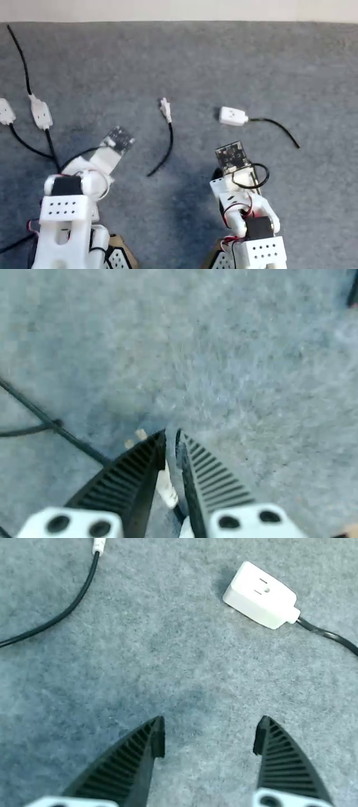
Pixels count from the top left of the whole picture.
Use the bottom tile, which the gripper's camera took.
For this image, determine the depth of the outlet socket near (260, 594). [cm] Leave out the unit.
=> 18.9
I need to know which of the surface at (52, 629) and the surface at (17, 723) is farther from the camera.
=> surface at (52, 629)
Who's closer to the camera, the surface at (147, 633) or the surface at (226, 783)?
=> surface at (226, 783)
